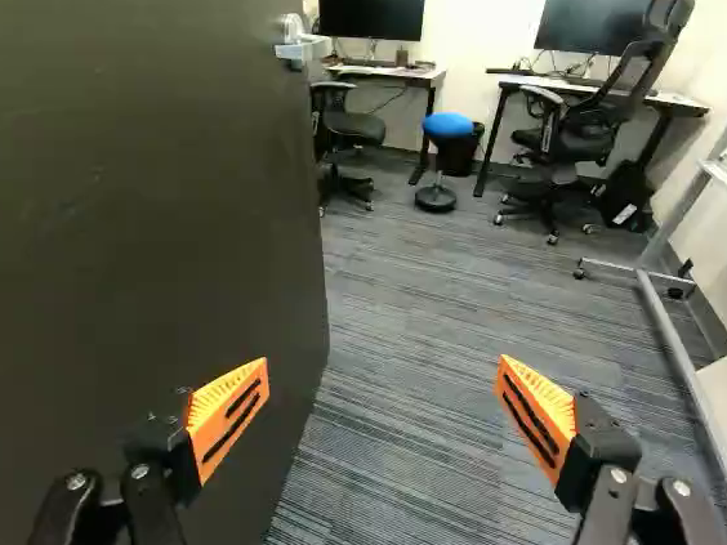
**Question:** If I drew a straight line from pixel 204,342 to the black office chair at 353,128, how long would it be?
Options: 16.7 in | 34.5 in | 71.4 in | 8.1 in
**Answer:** 71.4 in

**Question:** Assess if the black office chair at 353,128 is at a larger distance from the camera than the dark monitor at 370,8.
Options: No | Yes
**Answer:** No

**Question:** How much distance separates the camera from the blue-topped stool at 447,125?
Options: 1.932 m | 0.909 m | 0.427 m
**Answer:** 1.932 m

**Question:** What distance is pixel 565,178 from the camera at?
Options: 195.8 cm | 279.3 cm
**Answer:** 195.8 cm

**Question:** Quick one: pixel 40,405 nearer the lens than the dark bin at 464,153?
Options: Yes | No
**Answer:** Yes

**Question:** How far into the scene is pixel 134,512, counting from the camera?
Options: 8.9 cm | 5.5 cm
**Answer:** 8.9 cm

